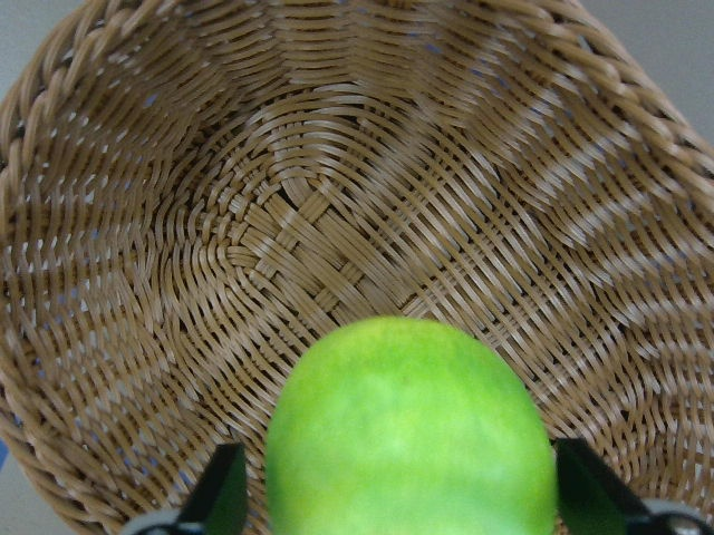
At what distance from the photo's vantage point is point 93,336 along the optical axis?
20.6cm

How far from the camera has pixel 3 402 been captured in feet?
0.562

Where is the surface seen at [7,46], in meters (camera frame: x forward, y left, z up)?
(0.216, 0.148, 0.093)

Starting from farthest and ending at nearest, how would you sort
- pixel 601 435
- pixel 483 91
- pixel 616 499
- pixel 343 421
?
1. pixel 601 435
2. pixel 483 91
3. pixel 343 421
4. pixel 616 499

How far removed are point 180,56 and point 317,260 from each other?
9.4 centimetres

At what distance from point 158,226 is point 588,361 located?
0.652 feet

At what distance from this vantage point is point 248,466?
0.239m

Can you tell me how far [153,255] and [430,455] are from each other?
15.2 cm

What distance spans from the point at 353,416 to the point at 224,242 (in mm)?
114

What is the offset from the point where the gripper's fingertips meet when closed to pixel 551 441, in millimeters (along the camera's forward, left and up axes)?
(77, -76, -22)

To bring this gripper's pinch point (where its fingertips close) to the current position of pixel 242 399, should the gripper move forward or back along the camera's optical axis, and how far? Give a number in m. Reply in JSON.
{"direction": "forward", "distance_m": 0.076}

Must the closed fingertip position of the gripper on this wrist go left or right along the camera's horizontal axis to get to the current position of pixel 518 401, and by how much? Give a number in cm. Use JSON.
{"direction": "right", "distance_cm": 3.4}

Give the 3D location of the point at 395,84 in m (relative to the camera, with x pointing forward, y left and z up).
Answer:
(0.206, -0.014, 0.073)

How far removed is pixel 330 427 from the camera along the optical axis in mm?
138

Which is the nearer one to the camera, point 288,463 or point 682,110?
point 288,463

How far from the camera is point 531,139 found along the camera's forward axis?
0.650 ft

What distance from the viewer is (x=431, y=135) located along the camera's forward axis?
8.53 inches

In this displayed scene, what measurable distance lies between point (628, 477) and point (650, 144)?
164 mm

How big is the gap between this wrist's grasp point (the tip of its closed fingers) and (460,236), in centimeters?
10.0

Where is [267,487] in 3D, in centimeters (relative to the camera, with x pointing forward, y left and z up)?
(15.1, 2.7, -6.4)

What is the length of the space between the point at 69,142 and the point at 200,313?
0.293 ft

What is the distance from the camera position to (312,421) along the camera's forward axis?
0.466ft

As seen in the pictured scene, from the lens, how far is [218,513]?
0.119 m

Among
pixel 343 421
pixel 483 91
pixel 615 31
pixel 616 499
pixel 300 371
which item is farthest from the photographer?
pixel 615 31

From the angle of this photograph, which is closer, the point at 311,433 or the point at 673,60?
the point at 311,433

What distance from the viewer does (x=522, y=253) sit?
0.226 metres

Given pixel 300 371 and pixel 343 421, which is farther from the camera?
pixel 300 371
